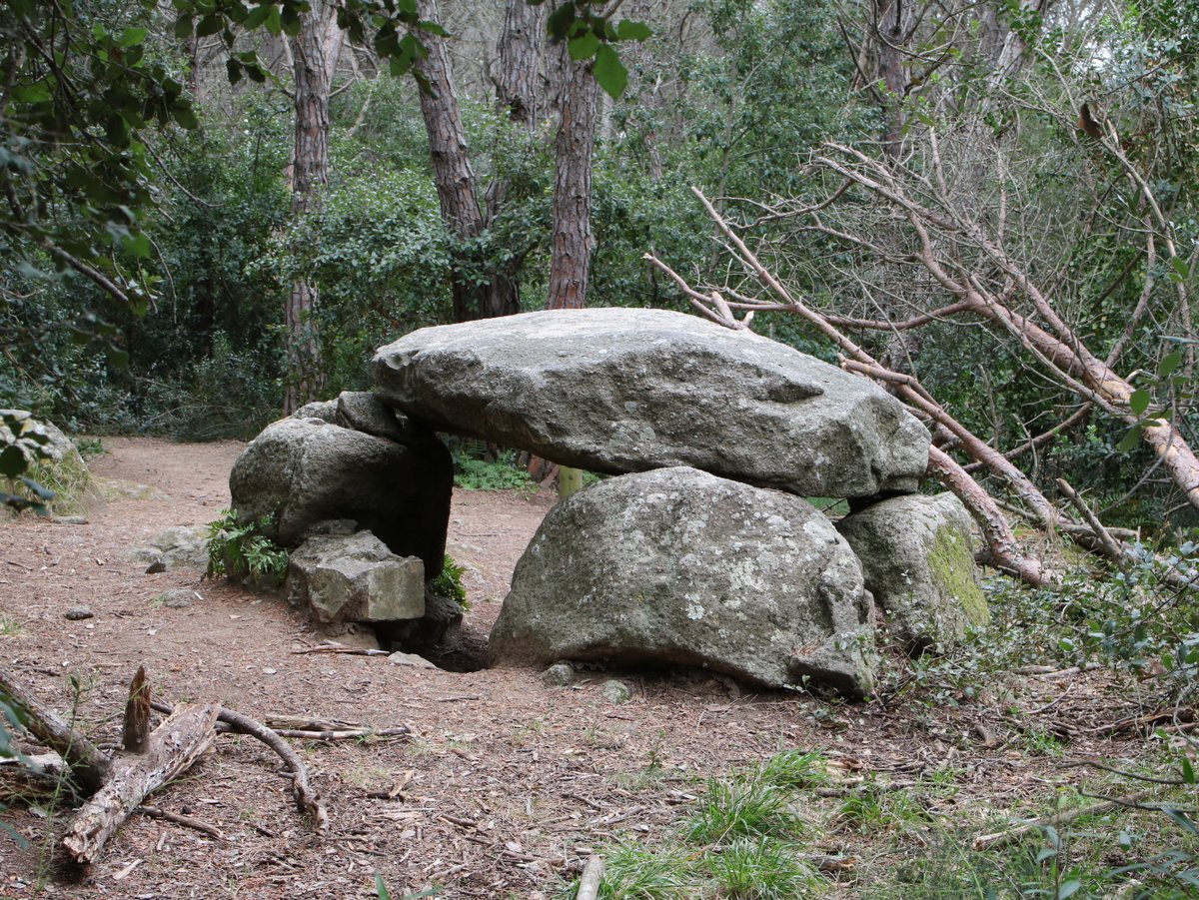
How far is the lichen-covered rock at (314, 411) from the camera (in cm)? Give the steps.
Opposite edges: (292, 413), (335, 416)
True size ~ 27.8 cm
Apparent size = sqrt((335 - 292)**2 + (416 - 413)**2) = 43 px
Focal length ~ 1070 px
Depth = focal length * true size / apparent size = 1070 * 27.8 / 43 = 691.8 cm
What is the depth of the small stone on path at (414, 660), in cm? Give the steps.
Opposite edges: (388, 659), (435, 665)
True size ~ 23.6 cm
Apparent size = sqrt((435 - 388)**2 + (665 - 659)**2) = 47 px
Depth = focal length * true size / apparent size = 1070 * 23.6 / 47 = 537.3 cm
